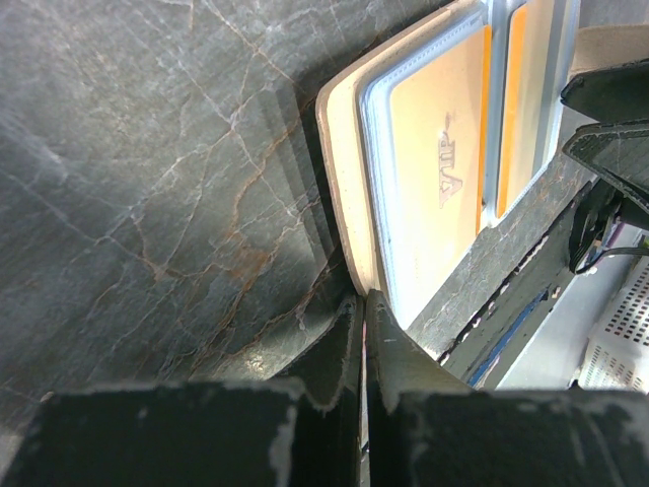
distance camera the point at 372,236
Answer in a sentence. From the lens, the point at 372,236 is about 12.8 cm away.
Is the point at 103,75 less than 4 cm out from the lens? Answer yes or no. No
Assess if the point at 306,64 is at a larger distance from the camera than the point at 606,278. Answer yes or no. No
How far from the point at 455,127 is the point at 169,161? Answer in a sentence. From the point at 169,161 to the point at 455,127 it is 8.7 cm.
